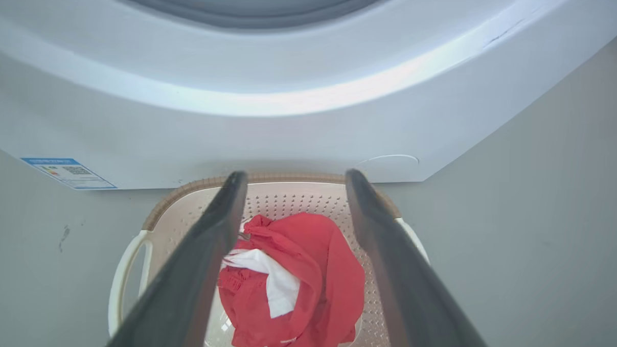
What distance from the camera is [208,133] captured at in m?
0.278

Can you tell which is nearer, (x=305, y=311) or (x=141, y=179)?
(x=305, y=311)

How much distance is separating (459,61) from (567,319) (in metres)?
0.516

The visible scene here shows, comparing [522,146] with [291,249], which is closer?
[291,249]

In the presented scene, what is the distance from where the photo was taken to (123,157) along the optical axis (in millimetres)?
317

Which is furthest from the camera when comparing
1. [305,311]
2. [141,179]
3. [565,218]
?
[565,218]

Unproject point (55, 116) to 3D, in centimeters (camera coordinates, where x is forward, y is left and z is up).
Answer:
(23.6, 25.5, 5.7)

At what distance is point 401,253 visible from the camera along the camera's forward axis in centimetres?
6.9

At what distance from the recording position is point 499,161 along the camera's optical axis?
559 mm

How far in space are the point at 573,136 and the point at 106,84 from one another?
928mm

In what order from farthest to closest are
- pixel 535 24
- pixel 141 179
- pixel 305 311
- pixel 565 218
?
pixel 565 218
pixel 141 179
pixel 305 311
pixel 535 24

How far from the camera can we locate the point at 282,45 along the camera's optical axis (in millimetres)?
208

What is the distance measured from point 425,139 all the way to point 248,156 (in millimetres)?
228

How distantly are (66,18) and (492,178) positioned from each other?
0.689 metres

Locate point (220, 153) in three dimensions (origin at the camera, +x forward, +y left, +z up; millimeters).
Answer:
(322, 114, 26)

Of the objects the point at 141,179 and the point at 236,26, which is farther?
the point at 141,179

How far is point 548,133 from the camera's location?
0.608 m

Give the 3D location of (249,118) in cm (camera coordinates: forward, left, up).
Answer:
(26.0, 6.2, 5.8)

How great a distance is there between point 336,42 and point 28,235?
55.9cm

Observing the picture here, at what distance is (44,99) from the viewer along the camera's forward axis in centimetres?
21.4

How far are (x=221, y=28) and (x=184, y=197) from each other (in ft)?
0.655

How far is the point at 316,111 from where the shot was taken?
25.8 cm

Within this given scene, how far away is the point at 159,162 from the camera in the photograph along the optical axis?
334 mm
